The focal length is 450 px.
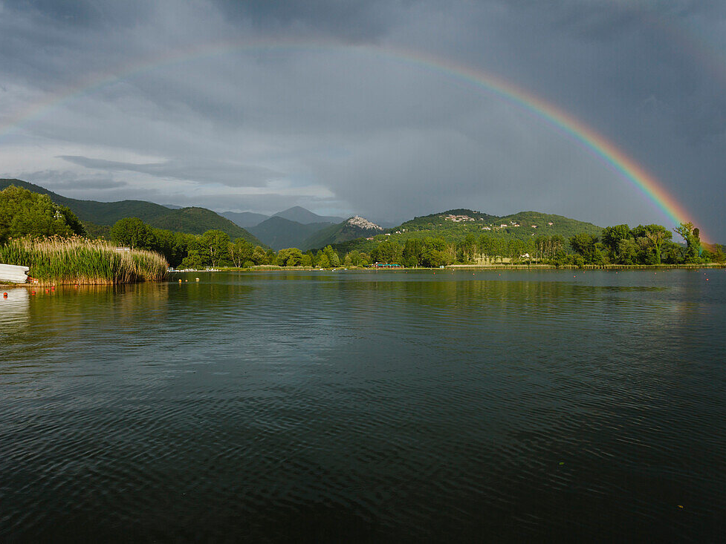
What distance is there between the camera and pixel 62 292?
54.3 meters

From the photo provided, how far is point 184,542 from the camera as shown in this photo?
6429mm

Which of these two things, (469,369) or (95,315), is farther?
(95,315)

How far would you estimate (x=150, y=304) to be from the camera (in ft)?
139

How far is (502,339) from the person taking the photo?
23.3 meters

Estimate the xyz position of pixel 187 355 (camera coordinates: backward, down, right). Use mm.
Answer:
(-19360, 3600, -7553)

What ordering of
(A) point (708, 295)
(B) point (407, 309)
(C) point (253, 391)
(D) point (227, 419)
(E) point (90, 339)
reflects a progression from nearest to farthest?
(D) point (227, 419), (C) point (253, 391), (E) point (90, 339), (B) point (407, 309), (A) point (708, 295)

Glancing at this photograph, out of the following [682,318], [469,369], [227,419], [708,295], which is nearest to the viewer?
[227,419]

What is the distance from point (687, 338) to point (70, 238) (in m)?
89.6

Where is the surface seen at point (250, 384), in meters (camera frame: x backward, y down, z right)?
(-14.67, 3.70, -3.69)

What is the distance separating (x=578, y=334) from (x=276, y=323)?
18.5 m

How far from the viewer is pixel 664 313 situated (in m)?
34.9

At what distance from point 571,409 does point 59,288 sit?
69158mm

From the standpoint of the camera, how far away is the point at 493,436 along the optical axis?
10.2 metres

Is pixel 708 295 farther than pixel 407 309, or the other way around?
pixel 708 295

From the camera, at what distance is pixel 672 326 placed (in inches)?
1095

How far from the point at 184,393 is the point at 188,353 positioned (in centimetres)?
645

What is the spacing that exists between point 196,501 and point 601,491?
6923 millimetres

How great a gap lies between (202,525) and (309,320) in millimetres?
25114

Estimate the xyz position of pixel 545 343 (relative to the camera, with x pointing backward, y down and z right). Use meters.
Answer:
(-22.12, 3.53, 9.01)

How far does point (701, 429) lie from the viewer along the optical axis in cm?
1066

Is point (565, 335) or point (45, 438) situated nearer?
point (45, 438)

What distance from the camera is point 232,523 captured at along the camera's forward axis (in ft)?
22.5
